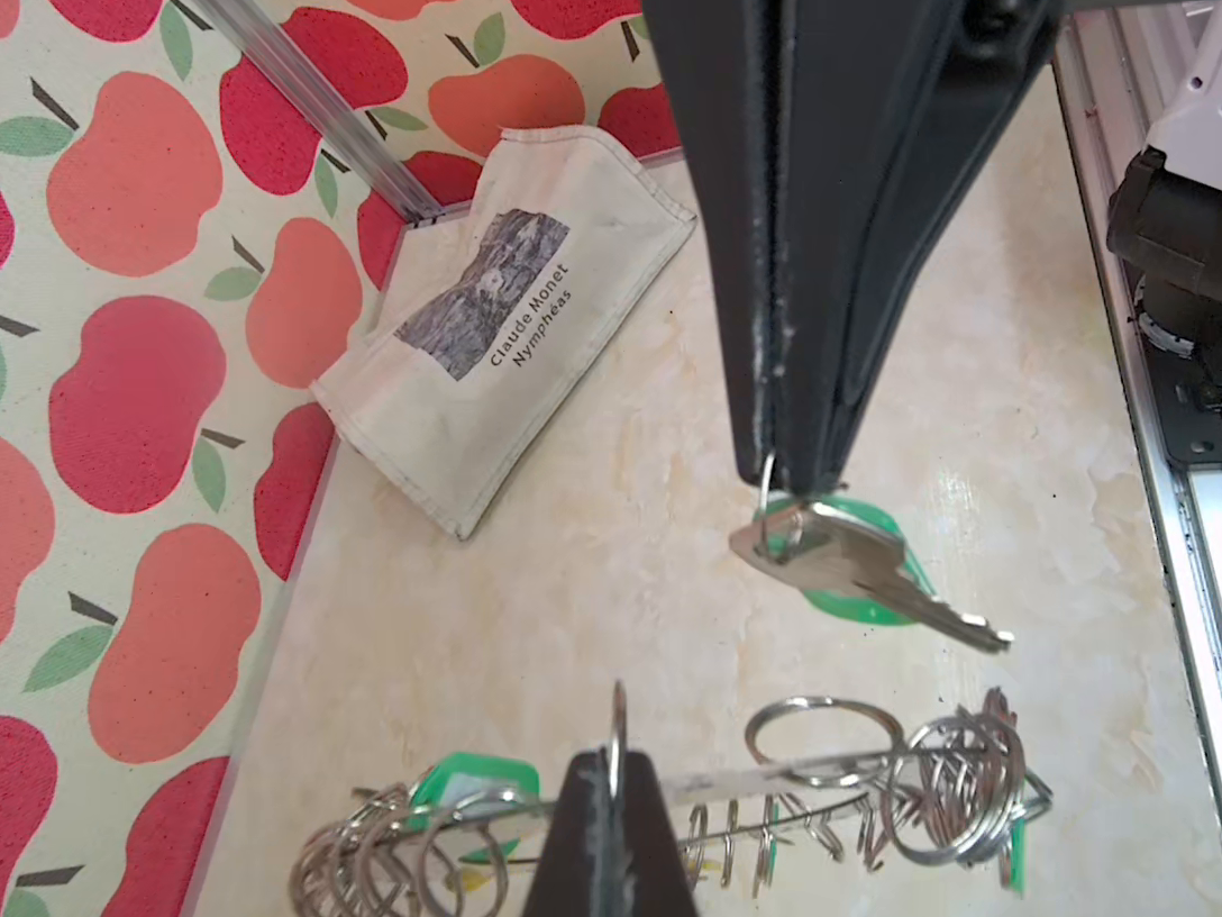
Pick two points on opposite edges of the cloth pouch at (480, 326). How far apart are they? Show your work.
Physical size ≈ 35.4 cm
Edges: (376, 469), (617, 139)
Apparent size = √((617 - 376)² + (469 - 139)²) = 409 px
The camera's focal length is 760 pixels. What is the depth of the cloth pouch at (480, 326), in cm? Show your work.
Depth = focal length · physical size / apparent size = 760 · 35.4 / 409 = 65.8 cm
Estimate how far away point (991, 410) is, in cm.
51.9
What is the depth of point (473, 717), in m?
0.584
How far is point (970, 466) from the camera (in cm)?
50.7
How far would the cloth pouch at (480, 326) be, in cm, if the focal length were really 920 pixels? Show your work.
Depth = focal length · physical size / apparent size = 920 · 35.4 / 409 = 79.6 cm
